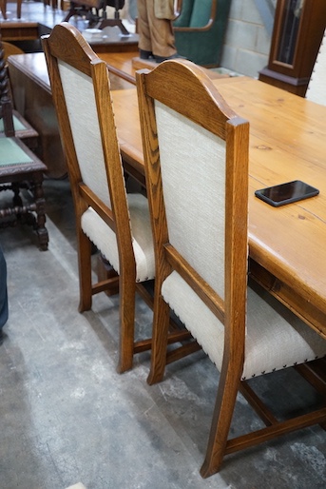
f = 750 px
In the real world, the longest dimension of the black smartphone at pixel (286, 193) is about 0.14 m.
